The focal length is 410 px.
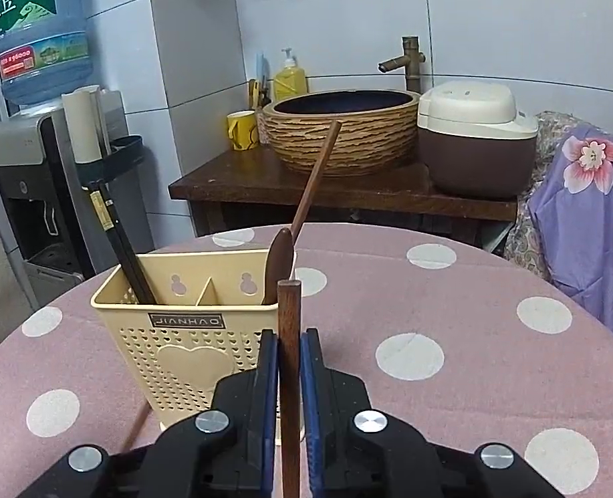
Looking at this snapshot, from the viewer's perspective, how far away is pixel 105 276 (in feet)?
1.969

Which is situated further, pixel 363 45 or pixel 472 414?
pixel 363 45

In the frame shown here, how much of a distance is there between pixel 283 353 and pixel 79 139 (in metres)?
0.883

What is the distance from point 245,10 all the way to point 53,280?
0.996 metres

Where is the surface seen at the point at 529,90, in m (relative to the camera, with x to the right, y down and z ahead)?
(0.626, -0.433, 0.962)

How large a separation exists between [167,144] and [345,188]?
489 millimetres

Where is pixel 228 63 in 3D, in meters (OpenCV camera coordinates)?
(-0.231, -0.560, 1.141)

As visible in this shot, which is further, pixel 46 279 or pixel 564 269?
pixel 46 279

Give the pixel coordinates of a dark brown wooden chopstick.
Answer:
[291, 442]

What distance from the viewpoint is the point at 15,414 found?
1.131 feet

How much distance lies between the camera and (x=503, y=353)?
1.253ft

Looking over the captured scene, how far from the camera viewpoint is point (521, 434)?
0.963 feet

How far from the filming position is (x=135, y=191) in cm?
107.7

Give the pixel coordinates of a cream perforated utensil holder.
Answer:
(194, 335)

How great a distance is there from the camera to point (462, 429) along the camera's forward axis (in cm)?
31.2

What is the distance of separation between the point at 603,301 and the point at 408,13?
87.4 cm

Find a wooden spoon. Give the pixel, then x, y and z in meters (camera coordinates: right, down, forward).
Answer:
[281, 261], at (-0.015, 0.008, 0.248)

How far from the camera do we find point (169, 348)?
271 millimetres

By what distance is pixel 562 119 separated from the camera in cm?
83.1

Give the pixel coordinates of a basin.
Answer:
(346, 136)

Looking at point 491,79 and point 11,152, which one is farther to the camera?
point 491,79
